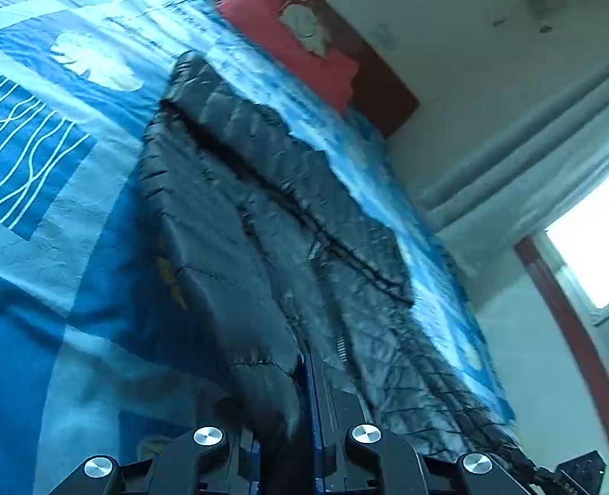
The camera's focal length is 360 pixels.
Can you tell how far the point at x=502, y=285 is from the camera?
A) 60.7 centimeters B) 205.7 centimeters C) 111.8 centimeters D) 33.0 centimeters
Answer: C
depth of the point at x=365, y=482
A) 49.5 centimeters B) 12.6 centimeters C) 25.0 centimeters D) 6.4 centimeters
Answer: D
Check: the point at x=224, y=419 nearer than 5 centimeters to camera?
A) No B) Yes
Answer: A
For the point at x=561, y=277 and the point at x=335, y=439, whose distance to the camera is larger?
A) the point at x=335, y=439 B) the point at x=561, y=277
Answer: B
From this vantage point, how far off is the point at x=457, y=9?
A) 708.6 centimeters B) 439.3 centimeters C) 272.3 centimeters D) 168.8 centimeters
Answer: D
How distant is the point at x=224, y=419 from the point at x=365, y=482?
A) 4.2 centimeters B) 2.0 centimeters C) 1.0 centimeters
Answer: A
what is distance of the point at x=323, y=429 to the camera
A) 4.8 centimeters B) 8.0 centimeters
Answer: B
